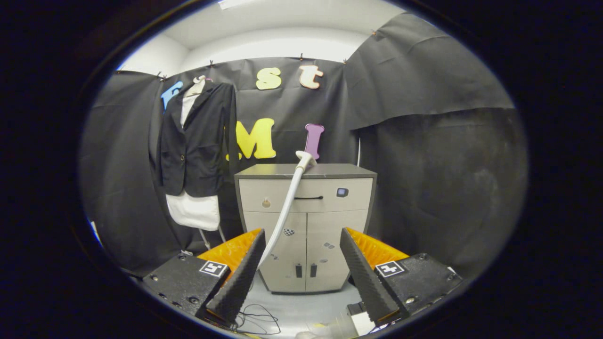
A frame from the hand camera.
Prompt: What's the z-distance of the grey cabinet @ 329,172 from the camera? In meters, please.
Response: 0.571 meters

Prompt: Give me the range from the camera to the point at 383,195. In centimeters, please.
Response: 77.9 centimeters

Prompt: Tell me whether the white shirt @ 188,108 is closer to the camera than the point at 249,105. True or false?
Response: True

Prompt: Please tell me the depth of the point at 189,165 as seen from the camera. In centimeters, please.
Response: 51.5 centimeters

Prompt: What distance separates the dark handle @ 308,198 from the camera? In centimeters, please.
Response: 53.9 centimeters

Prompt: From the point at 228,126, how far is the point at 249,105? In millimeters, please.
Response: 491 millimeters

